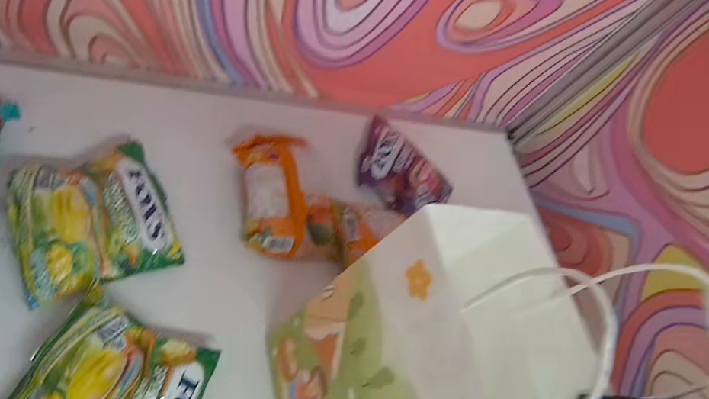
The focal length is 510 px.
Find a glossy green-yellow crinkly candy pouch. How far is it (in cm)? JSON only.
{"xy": [92, 226], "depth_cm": 48.2}
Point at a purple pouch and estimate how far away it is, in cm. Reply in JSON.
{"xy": [397, 172], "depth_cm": 71.9}
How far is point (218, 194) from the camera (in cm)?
60.3
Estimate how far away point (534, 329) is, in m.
0.40
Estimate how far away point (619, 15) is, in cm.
78.5
